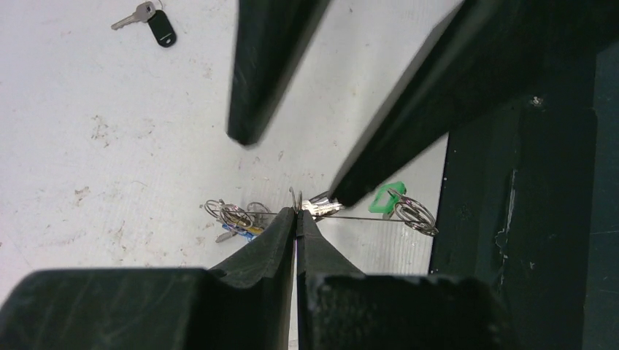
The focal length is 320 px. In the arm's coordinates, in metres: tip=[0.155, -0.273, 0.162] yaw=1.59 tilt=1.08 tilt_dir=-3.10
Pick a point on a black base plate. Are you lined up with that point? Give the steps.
Black base plate: at (525, 182)
Spot straight below the gripper: (312, 227)
Error right in the picture ≈ 0.200 m
Error up in the picture ≈ 0.041 m
Picture right, in the arm's axes = (cos(yaw), sin(yaw)) = (cos(1.59), sin(1.59)) = (-0.019, 1.000)
Picture up, in the arm's axes = (-sin(yaw), cos(yaw)) = (-1.000, -0.019)
Move = error right × picture right + error up × picture up = 0.200 × (-0.019, 1.000) + 0.041 × (-1.000, -0.019) = (-0.045, 0.199) m
New position = tip + move = (0.155, -0.273) + (-0.045, 0.199) = (0.110, -0.074) m
Distance to move = √((-0.045)² + 0.199²) = 0.204 m
Lined up (within 0.02 m)? 0.204 ≥ 0.02, so no
